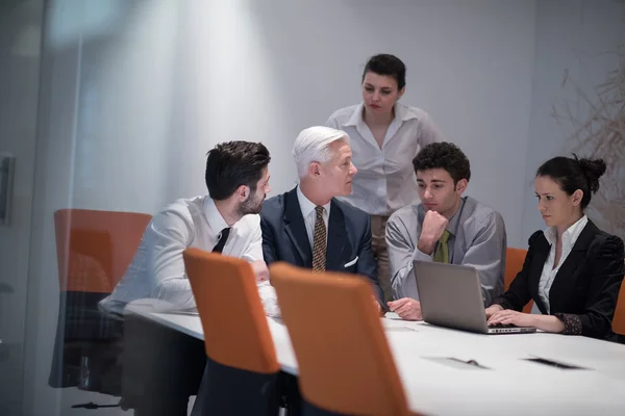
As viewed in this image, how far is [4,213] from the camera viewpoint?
12.7 ft

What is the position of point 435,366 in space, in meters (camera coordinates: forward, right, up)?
(2.69, 0.38, -0.49)

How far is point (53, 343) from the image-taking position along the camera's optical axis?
12.9ft

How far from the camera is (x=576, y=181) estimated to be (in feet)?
13.5

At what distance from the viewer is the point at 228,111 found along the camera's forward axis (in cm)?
531

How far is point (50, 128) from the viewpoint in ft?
12.8

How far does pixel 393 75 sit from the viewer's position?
16.8 ft

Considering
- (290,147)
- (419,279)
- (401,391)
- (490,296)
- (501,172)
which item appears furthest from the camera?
(501,172)

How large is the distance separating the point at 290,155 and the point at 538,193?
6.96 feet

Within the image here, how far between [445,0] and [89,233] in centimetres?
376

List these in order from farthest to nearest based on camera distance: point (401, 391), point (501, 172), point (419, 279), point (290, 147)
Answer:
point (501, 172)
point (290, 147)
point (419, 279)
point (401, 391)

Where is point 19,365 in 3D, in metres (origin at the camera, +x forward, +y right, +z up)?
(3.93, -1.33, -0.72)

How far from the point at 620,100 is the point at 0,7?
14.1 feet

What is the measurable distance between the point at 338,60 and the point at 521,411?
4281 mm

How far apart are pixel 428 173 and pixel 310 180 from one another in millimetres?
713

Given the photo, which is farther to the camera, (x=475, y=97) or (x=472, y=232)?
(x=475, y=97)

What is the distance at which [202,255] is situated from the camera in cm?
296

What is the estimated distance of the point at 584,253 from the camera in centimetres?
391

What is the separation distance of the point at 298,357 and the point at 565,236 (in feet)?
7.02

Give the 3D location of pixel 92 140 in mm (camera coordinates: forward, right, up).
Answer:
(3945, -1004, 306)

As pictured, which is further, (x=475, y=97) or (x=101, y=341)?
(x=475, y=97)

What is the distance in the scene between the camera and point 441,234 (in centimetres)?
441

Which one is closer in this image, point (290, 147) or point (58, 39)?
point (58, 39)
